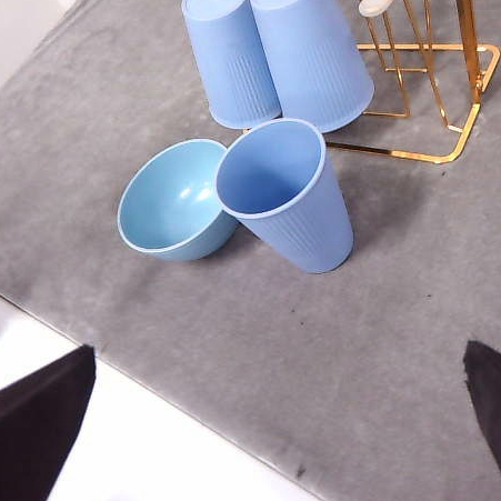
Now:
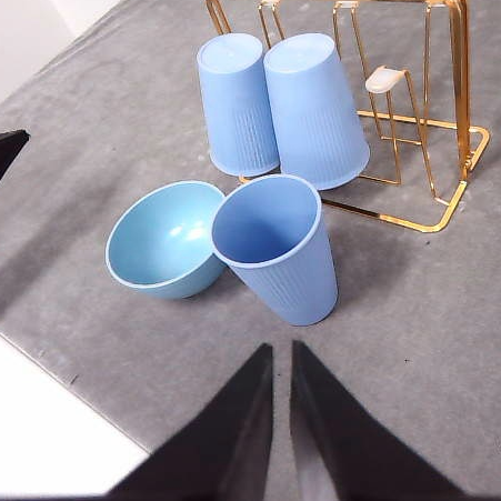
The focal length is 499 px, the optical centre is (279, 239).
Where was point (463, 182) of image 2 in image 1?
[476, 105]
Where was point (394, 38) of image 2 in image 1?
out of view
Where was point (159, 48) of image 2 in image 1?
[149, 9]
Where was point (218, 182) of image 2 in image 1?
[222, 138]
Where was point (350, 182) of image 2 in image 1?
[356, 121]
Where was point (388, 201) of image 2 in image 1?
[397, 136]
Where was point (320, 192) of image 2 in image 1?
[325, 134]
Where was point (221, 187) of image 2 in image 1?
[225, 142]
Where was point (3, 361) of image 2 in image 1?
[35, 338]
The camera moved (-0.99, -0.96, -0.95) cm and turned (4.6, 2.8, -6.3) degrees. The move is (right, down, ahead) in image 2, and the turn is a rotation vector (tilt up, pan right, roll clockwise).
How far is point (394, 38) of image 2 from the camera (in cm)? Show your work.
Match in image 1: out of view, so can't triangulate
Estimated depth ≈ 61.2 cm
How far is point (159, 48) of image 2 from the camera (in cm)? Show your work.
Match in image 1: (149, 9)
Lens distortion: small
With the camera's turn undone = (149, 9) rotated by (-4.6, -2.8, 6.3) degrees = (151, 40)
Shift in x = 151 − 159 = -8 px, too small to triangulate
Estimated depth ≈ 79.9 cm
